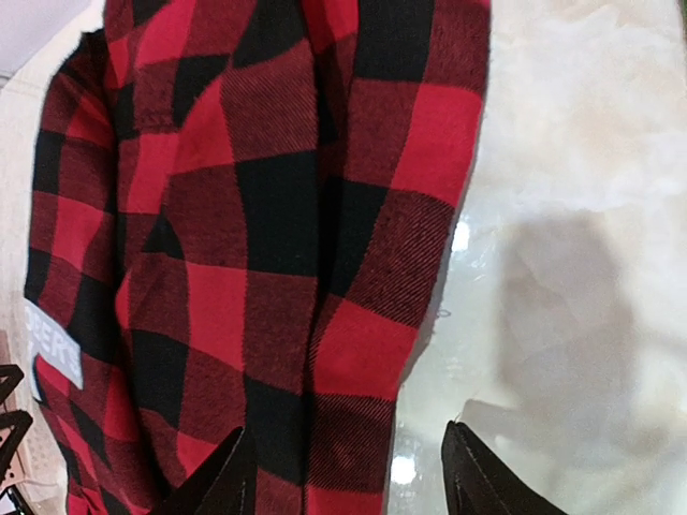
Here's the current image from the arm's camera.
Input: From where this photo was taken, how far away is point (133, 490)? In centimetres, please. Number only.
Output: 14
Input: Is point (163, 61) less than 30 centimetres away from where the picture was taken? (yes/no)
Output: yes
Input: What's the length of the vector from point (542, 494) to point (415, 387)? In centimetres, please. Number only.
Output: 6
